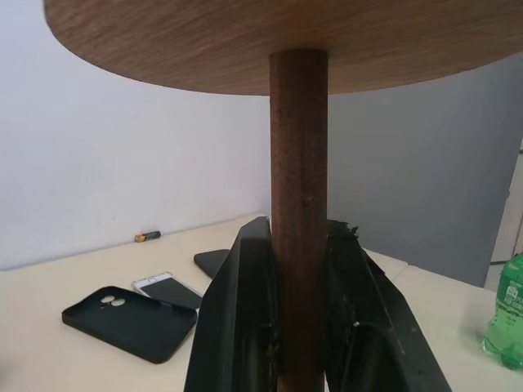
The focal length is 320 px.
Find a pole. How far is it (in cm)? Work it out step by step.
Pixel: (300, 147)
Edges: (271, 220), (326, 220)
Size in pixels = 326 - 271 = 55 px
Actual size ~ 1.2 cm
Depth = focal length * actual size / size in pixels = 320 * 1.2 / 55 = 7.0 cm
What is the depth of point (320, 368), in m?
0.07
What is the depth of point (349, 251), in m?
0.07
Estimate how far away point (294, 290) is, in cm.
7.1
